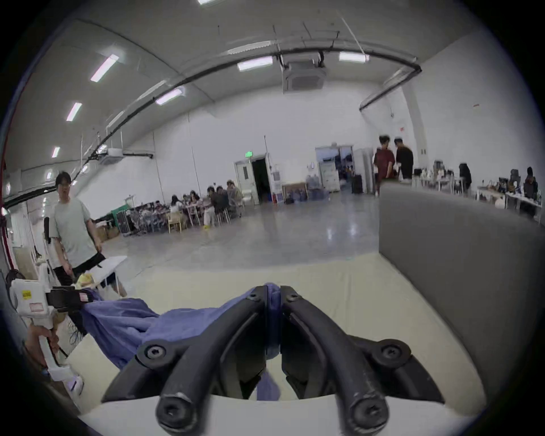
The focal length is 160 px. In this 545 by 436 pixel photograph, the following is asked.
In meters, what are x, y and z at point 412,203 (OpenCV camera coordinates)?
(0.667, -0.068, 0.577)

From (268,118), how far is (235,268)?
6.269 meters

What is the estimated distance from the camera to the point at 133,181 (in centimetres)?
723.4

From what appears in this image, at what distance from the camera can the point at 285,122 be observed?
6.010 meters

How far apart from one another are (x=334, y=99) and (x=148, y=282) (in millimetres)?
8210

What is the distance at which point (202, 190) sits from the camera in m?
7.029

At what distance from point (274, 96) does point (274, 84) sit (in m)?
0.631

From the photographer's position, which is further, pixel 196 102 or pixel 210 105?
pixel 210 105

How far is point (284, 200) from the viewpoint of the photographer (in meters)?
6.447

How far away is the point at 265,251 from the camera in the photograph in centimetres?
258.3

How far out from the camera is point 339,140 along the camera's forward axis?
6010mm

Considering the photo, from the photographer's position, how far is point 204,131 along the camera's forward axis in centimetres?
631.1

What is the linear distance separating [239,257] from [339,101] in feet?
24.135

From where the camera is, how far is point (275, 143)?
6.289 meters

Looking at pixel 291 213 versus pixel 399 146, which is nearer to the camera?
pixel 399 146

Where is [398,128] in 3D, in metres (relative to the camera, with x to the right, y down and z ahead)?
(5.764, -4.085, 5.117)

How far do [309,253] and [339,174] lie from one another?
18.820 ft

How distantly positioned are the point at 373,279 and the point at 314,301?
37.0 cm

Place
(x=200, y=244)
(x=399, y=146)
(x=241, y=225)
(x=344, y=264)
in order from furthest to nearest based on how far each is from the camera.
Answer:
(x=241, y=225) → (x=200, y=244) → (x=399, y=146) → (x=344, y=264)

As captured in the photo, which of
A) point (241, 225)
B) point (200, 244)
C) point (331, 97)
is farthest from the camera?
point (331, 97)

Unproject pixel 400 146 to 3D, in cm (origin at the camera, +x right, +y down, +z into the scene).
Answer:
(251.2, -141.1, 230.6)

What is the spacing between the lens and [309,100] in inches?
222.12

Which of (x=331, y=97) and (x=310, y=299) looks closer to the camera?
(x=310, y=299)
